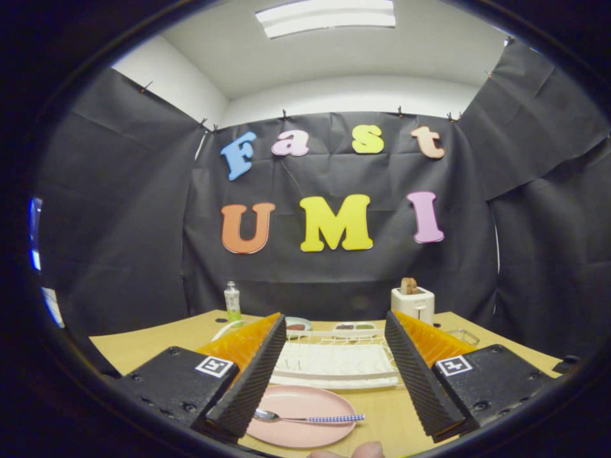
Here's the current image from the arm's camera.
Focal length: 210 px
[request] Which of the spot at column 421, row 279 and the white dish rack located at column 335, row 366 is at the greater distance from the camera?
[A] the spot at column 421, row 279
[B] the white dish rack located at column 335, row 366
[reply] A
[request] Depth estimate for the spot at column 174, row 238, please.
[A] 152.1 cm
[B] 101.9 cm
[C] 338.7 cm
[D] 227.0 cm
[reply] B
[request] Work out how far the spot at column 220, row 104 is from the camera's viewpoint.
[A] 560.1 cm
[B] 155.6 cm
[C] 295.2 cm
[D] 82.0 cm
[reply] B
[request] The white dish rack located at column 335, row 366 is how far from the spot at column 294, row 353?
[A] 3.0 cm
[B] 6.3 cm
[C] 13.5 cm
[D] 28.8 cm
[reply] C
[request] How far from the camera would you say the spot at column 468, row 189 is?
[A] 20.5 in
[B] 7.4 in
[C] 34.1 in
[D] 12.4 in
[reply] C
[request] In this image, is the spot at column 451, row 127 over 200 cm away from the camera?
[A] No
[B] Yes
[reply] A
